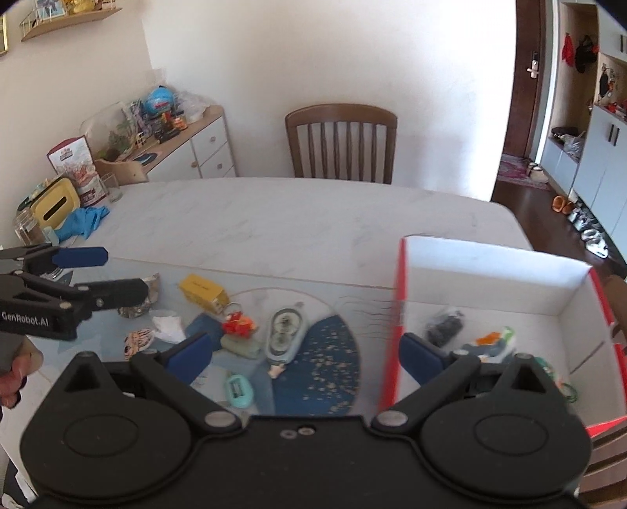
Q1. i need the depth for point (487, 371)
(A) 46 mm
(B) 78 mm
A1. (B)

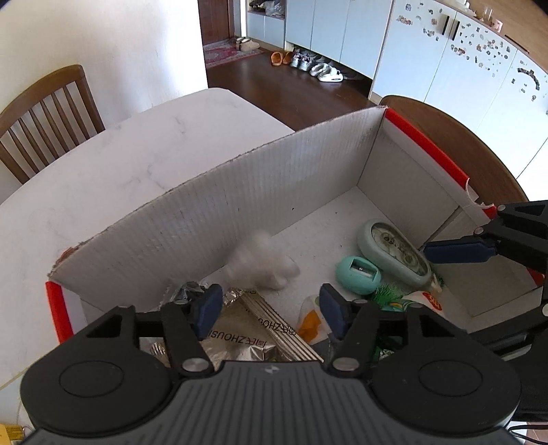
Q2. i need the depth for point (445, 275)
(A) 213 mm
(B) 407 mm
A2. (A)

